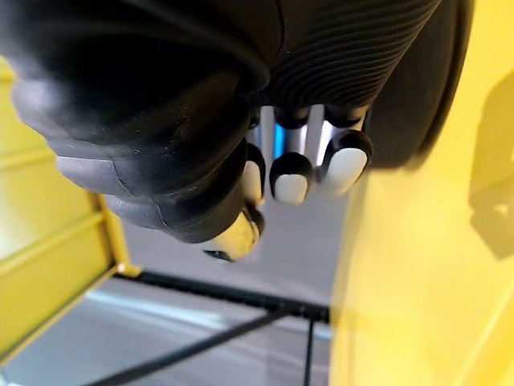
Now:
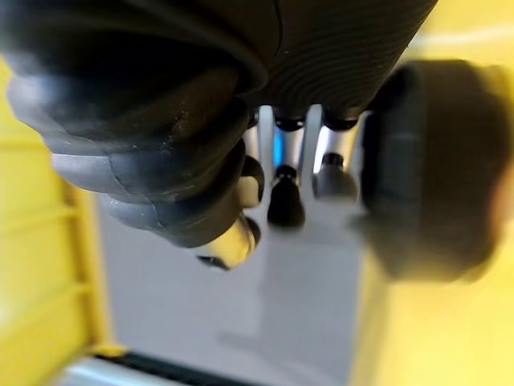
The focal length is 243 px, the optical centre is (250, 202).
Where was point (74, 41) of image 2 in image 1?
on the gripper
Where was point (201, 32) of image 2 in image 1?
on the gripper
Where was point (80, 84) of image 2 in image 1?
on the gripper
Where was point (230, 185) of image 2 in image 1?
on the gripper
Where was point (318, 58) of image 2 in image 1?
on the gripper
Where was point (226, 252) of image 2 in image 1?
on the gripper
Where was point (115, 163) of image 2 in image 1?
on the gripper
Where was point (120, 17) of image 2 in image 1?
on the gripper
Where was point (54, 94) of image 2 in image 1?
on the gripper
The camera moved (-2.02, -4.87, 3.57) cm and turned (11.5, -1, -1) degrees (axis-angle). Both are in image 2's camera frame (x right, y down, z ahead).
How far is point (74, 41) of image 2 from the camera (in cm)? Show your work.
In image 1: it moves with the camera, so can't triangulate
Depth ≈ 3.8 cm
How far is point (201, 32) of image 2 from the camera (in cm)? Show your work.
In image 1: it moves with the camera, so can't triangulate
Depth ≈ 4.3 cm
